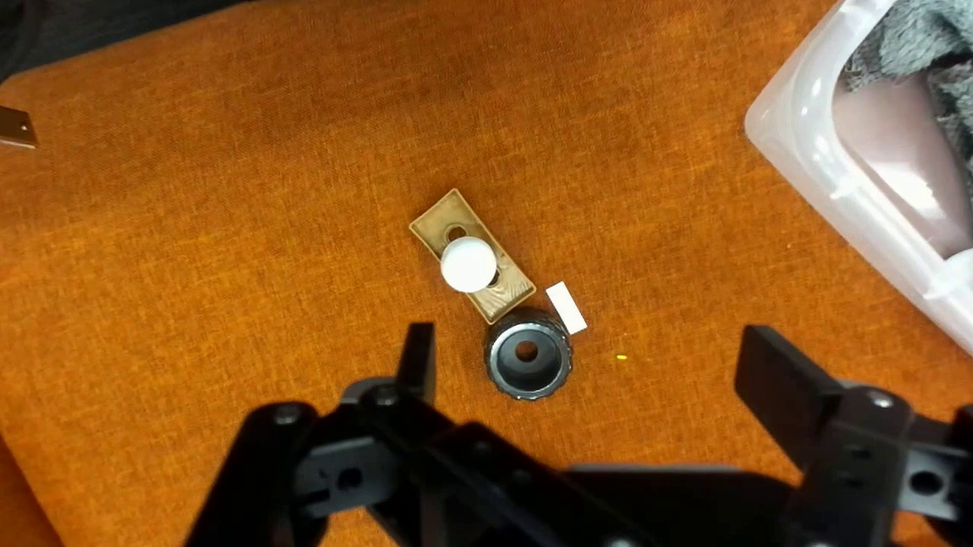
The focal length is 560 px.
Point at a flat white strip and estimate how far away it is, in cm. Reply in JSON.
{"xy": [565, 308], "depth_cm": 39.6}
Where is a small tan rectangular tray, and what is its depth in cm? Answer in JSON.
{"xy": [505, 292], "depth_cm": 38.8}
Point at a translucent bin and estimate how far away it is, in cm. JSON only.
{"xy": [859, 197], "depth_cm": 24.7}
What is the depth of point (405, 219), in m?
0.38
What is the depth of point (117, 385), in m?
0.40
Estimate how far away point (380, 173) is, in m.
0.38
